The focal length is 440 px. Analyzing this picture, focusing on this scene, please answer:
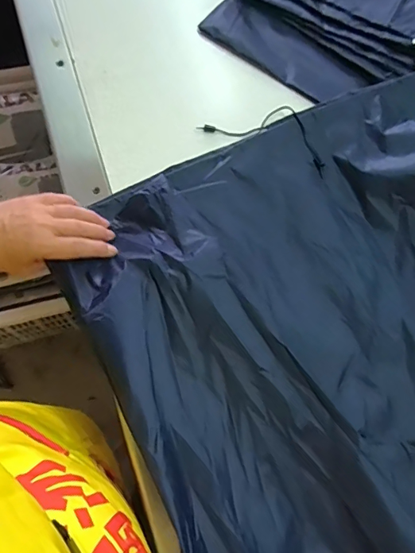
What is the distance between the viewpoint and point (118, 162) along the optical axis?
0.528 metres

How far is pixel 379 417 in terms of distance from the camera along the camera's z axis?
0.444 meters

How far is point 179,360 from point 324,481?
17.0cm

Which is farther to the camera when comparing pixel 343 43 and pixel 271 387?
pixel 343 43

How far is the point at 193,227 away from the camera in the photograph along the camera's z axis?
1.507 ft

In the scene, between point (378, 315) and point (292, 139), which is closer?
point (378, 315)

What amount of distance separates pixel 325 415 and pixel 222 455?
103mm

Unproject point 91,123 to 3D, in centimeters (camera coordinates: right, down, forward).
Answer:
(-14.0, -18.5, 53.9)

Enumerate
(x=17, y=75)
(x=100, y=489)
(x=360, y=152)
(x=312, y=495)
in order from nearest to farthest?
(x=100, y=489) → (x=312, y=495) → (x=360, y=152) → (x=17, y=75)

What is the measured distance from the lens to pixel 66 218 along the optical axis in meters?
0.441

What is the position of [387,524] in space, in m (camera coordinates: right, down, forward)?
(0.155, 0.214, 0.382)

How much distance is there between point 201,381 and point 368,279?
223 mm

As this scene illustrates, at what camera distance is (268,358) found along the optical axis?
0.435 metres

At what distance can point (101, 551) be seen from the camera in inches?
12.18

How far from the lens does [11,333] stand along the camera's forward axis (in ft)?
3.389

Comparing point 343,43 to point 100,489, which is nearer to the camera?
point 100,489

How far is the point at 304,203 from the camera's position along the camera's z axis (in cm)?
52.7

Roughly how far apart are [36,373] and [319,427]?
3.203 feet

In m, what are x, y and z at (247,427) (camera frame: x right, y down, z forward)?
(0.037, 0.140, 0.414)

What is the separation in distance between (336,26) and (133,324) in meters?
0.514

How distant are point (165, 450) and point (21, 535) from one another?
0.576 feet

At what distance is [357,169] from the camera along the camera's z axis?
1.740ft

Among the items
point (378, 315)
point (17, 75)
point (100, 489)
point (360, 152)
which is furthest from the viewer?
point (17, 75)
